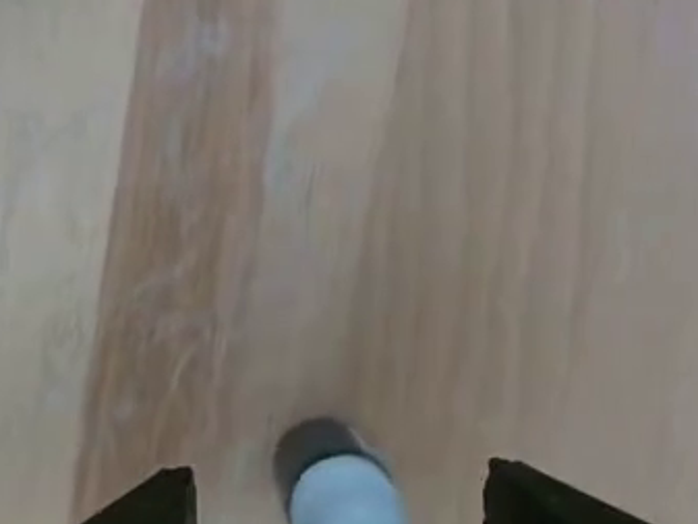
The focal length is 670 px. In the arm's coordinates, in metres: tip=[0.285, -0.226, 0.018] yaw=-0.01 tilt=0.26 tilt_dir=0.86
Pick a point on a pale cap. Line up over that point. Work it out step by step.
Pale cap: at (342, 516)
Where the gripper would land: (334, 480)
Offset right in the picture: about -0.003 m
Offset up in the picture: about 0.001 m
Picture right, in the arm's axes = (cos(yaw), sin(yaw)) = (cos(-0.01), sin(-0.01)) = (1.000, -0.010)
Picture up, in the arm's axes = (-sin(yaw), cos(yaw)) = (0.010, 1.000)
Move = offset right * picture right + offset up * picture up = -0.003 * (1.000, -0.010) + 0.001 * (0.010, 1.000) = (-0.003, 0.001) m
Target = tip + move = (0.285, -0.226) + (-0.003, 0.001) = (0.282, -0.225) m
Length of the move = sqrt((-0.003)^2 + 0.001^2) = 0.003 m
Lined up before moving (within 0.02 m)? 0.003 < 0.02, so yes
